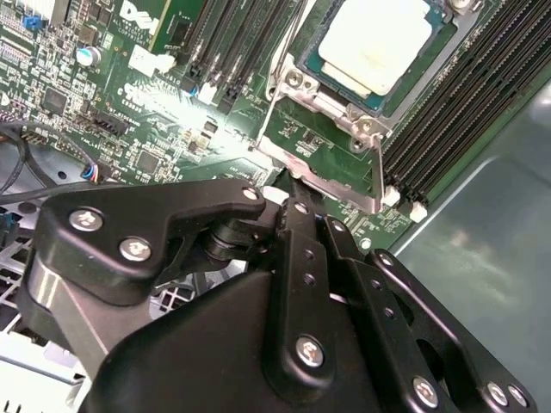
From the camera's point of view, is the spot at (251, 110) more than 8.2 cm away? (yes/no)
yes
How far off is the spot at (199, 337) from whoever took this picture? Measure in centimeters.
6 cm
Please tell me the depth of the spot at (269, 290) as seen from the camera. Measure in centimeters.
8 cm
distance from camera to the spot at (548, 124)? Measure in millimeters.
167 mm
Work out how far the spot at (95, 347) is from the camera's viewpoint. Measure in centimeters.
6 cm
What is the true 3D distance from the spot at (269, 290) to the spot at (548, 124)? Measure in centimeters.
17 cm
